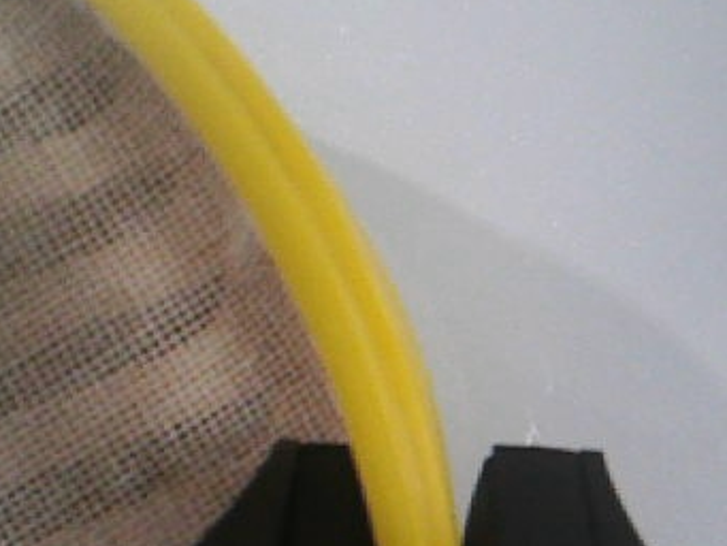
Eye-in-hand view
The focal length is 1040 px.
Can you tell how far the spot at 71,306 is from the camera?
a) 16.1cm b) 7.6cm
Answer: a
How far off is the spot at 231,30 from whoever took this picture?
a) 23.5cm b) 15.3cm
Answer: a
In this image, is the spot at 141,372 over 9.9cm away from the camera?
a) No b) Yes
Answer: b
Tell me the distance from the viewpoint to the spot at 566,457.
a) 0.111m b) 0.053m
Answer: a
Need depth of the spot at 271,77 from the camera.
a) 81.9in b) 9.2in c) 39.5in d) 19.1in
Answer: b
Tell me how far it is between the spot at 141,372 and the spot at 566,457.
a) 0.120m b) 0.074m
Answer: b
